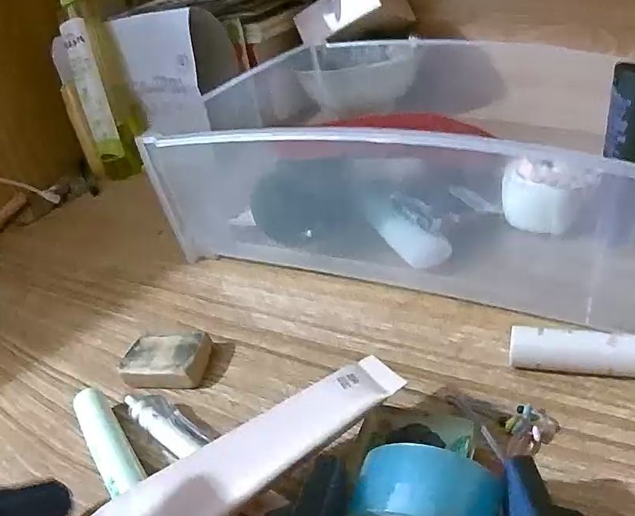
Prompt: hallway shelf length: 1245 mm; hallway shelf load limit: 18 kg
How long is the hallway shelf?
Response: 1245 mm

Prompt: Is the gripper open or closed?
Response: The gripper is open.

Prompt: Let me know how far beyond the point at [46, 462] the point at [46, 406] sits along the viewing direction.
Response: 2.9cm

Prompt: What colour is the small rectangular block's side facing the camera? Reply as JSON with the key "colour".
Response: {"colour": "tan"}

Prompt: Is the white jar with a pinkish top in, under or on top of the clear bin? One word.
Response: In

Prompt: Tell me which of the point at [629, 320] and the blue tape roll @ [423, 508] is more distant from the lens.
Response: the point at [629, 320]

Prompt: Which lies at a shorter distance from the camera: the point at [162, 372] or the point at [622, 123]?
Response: the point at [622, 123]

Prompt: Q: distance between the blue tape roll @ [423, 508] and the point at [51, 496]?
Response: 13.2cm

